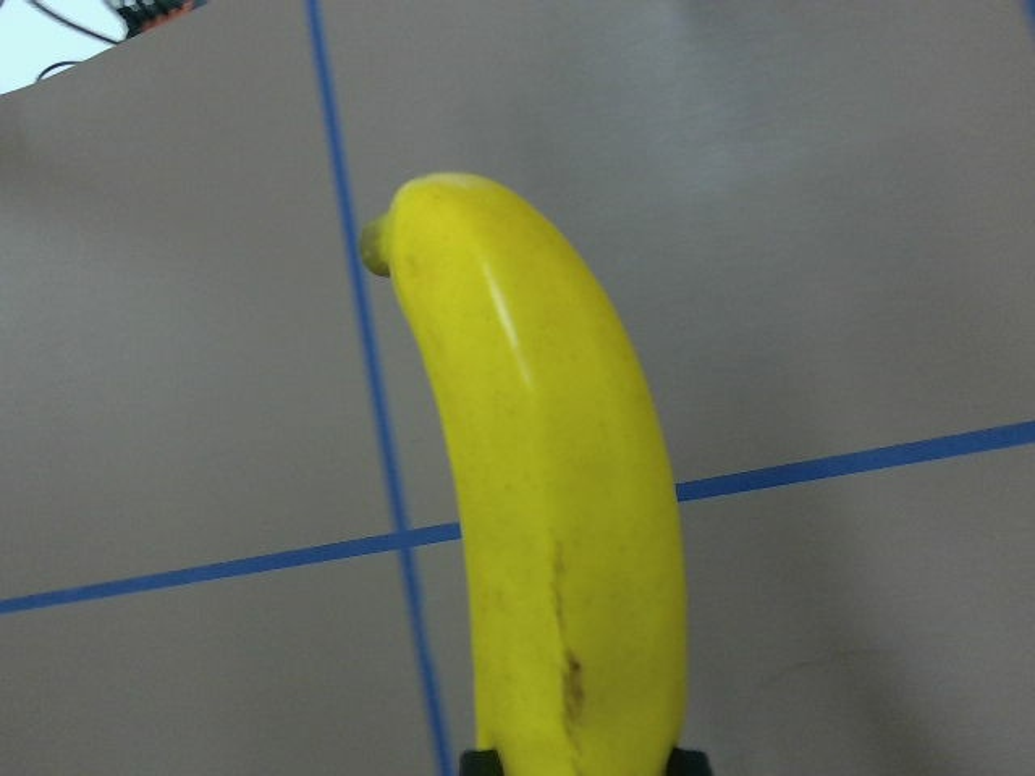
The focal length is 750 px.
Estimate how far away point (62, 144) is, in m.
0.576
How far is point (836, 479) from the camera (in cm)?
37.0
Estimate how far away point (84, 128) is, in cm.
56.8
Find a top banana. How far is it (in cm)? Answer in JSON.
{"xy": [561, 476], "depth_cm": 13.0}
